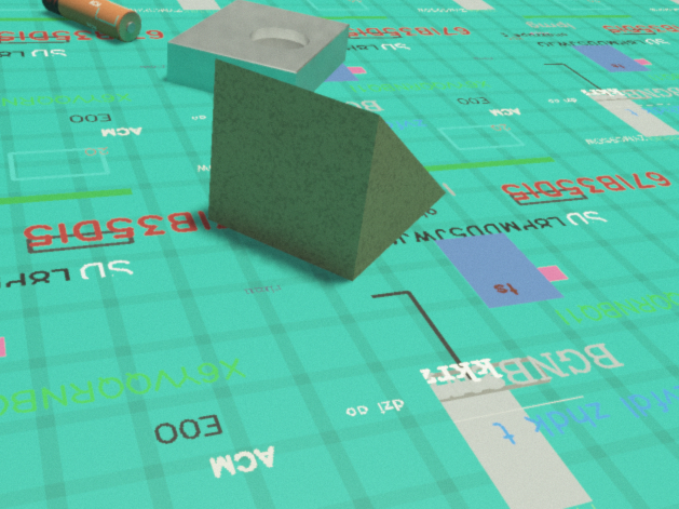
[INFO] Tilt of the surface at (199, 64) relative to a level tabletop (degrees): 90
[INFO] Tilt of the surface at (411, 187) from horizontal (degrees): 90
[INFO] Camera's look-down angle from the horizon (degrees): 33
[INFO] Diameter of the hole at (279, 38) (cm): 3
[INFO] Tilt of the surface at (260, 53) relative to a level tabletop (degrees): 0
